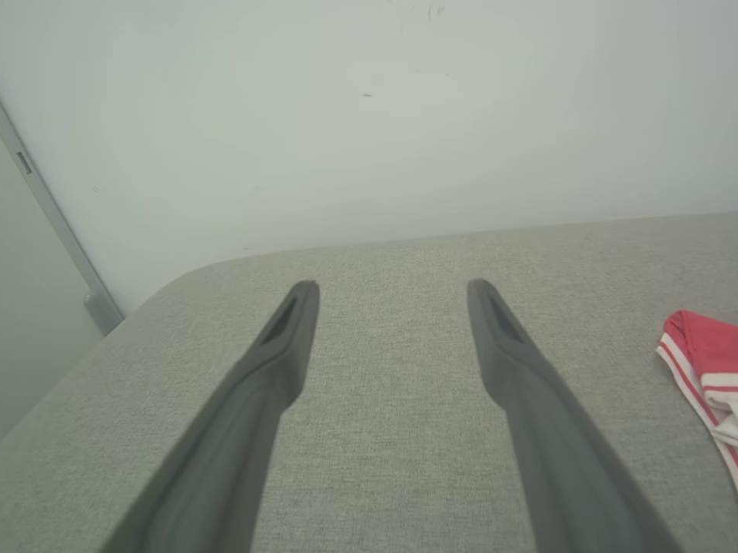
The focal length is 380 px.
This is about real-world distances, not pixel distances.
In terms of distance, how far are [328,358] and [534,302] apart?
175 mm

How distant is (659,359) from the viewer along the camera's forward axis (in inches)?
9.04

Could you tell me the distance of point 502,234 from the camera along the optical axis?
0.43 meters

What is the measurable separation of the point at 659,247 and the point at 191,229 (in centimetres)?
72.3

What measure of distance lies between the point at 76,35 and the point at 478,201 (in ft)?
2.18

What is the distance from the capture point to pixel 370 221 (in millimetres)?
647

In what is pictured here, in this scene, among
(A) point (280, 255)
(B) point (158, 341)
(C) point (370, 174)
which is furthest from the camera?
(C) point (370, 174)

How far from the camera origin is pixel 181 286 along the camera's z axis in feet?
1.61

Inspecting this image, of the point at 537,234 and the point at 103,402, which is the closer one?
the point at 103,402

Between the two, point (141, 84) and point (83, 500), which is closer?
point (83, 500)

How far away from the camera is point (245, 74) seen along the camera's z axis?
0.56 metres

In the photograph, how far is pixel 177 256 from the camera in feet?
2.49

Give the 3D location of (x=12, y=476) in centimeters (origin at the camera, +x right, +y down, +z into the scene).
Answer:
(-25.2, 14.2, 27.7)

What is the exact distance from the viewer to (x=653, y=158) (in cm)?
51.7

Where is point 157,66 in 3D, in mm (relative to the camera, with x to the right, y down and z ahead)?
(-318, -317, 573)

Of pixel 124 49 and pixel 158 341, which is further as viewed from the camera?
pixel 124 49

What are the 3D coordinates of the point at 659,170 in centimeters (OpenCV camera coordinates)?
(45.0, -16.4, 52.4)

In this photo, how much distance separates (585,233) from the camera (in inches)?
15.63

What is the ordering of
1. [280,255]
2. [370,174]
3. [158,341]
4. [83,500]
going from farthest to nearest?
1. [370,174]
2. [280,255]
3. [158,341]
4. [83,500]

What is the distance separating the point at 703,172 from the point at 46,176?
112.2cm

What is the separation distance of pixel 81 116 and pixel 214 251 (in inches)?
11.87

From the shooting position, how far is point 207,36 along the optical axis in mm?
540

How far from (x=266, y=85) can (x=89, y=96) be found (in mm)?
299
